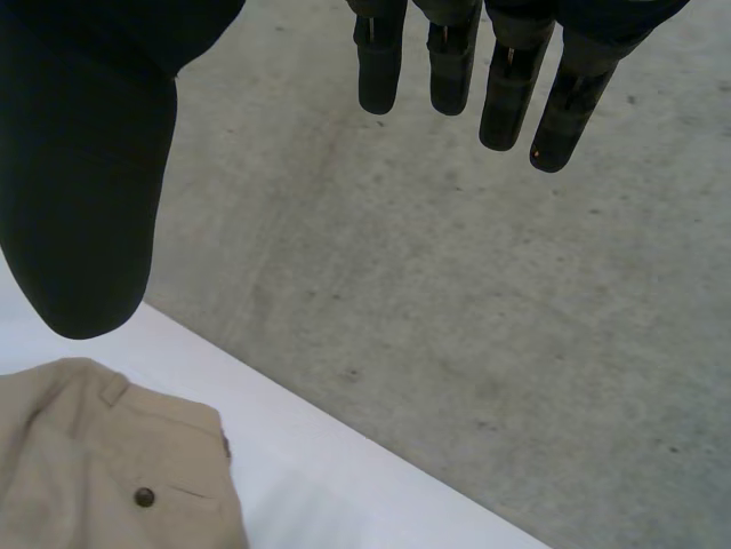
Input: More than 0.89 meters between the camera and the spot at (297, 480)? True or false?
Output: False.
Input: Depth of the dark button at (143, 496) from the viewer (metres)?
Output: Maybe 0.361 meters.
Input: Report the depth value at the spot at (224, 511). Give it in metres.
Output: Around 0.383 meters.
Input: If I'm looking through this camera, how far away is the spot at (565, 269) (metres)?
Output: Roughly 0.617 meters.
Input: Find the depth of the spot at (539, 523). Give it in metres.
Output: The depth is 0.645 meters.
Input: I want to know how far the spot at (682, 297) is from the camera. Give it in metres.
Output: I'd say 0.589 meters.
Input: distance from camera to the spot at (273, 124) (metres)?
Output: The camera is 0.691 meters from the spot at (273, 124).
